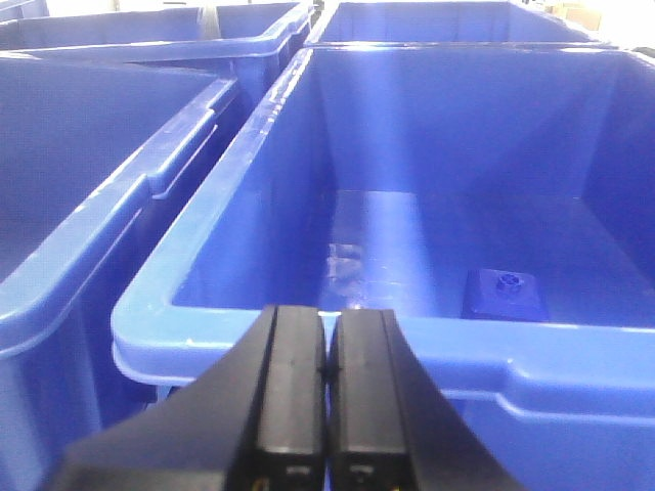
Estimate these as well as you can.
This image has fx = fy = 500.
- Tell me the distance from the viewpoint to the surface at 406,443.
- 72 mm
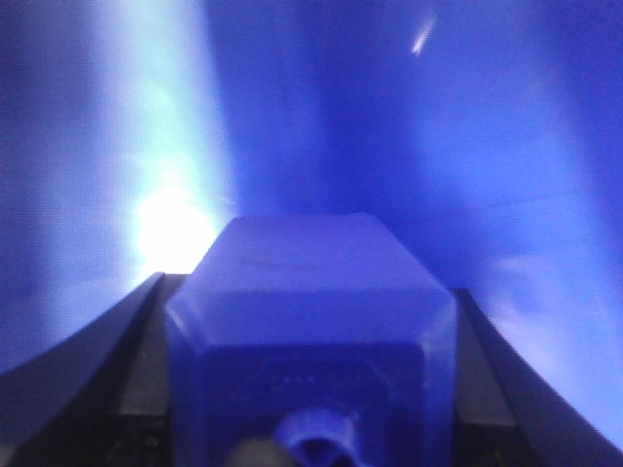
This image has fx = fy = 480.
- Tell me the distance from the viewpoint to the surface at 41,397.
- 64 mm
